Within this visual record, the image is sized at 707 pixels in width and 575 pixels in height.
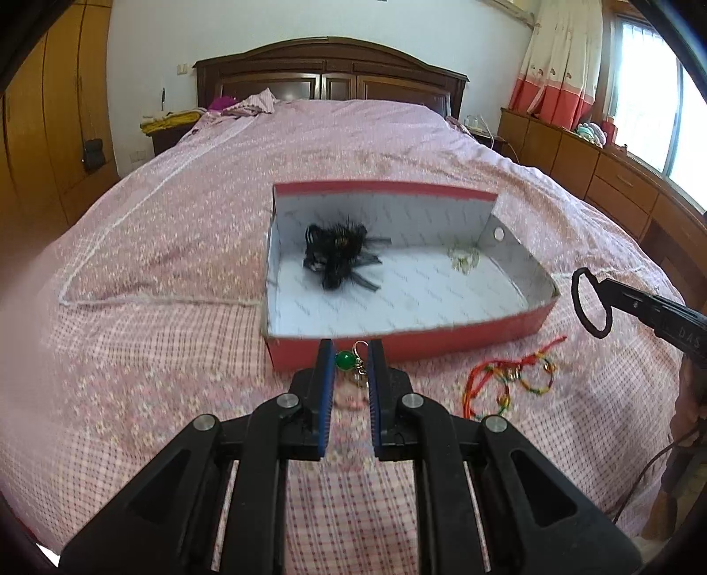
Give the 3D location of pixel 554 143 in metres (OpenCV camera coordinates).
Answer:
(1.529, -1.032, 1.383)

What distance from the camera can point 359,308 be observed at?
253mm

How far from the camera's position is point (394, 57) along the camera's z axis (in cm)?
147.2

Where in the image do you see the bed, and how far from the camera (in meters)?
(133, 354), 0.181 meters

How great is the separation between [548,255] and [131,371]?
22.13 inches

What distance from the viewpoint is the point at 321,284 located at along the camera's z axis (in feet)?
0.896

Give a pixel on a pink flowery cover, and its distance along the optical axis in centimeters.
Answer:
(177, 248), 29.2 centimeters

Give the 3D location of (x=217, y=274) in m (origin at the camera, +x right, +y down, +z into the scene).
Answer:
(-0.142, -0.008, 0.269)

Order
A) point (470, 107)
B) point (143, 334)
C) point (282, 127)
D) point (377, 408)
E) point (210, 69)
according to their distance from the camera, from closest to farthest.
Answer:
point (377, 408), point (143, 334), point (282, 127), point (210, 69), point (470, 107)

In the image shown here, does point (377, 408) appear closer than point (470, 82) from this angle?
Yes

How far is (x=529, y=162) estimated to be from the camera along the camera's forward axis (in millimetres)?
1677

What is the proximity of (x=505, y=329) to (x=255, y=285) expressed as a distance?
24.1 cm

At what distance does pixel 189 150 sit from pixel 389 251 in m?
0.813

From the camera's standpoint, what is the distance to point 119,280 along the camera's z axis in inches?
9.54

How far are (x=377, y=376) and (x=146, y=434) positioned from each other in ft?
0.601

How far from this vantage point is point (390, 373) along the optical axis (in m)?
0.090

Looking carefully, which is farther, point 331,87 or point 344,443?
point 331,87

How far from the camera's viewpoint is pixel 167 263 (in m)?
0.275

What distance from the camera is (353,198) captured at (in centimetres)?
28.1
